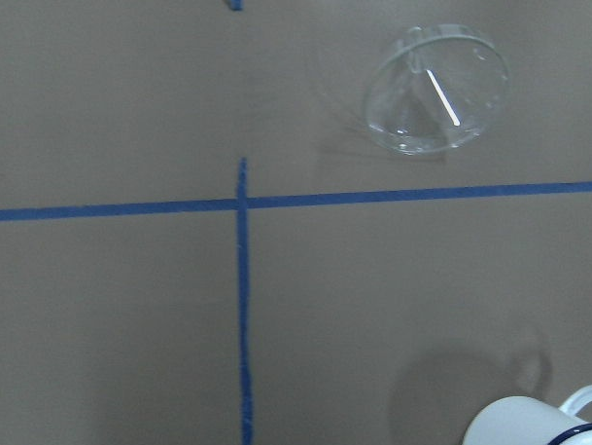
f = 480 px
- What's the depth to the spot at <15, 241>? Use cm. Reply in plain English.
- I'd say 39.9 centimetres.
- How far away does the spot at <434, 337> sit from the point where this was shot? Use cm. Reply in plain English.
- I'd estimate 39.2 centimetres.
- Tell me the distance from the viewpoint to the spot at <286, 140>. Use cm. Reply in plain English.
- I'd say 40.6 centimetres.
- What is the distance between the camera and the spot at <41, 49>? Use cm. Reply in plain English.
- Maybe 40.7 centimetres.
- Please give distance of the spot at <15, 241> from the spot at <434, 337>. Use cm. Reply in plain English.
- My estimate is 35.1 centimetres.
- Could you estimate how far the spot at <22, 426> is from the camera? Use cm. Reply in plain English.
- Somewhere near 38.1 centimetres.
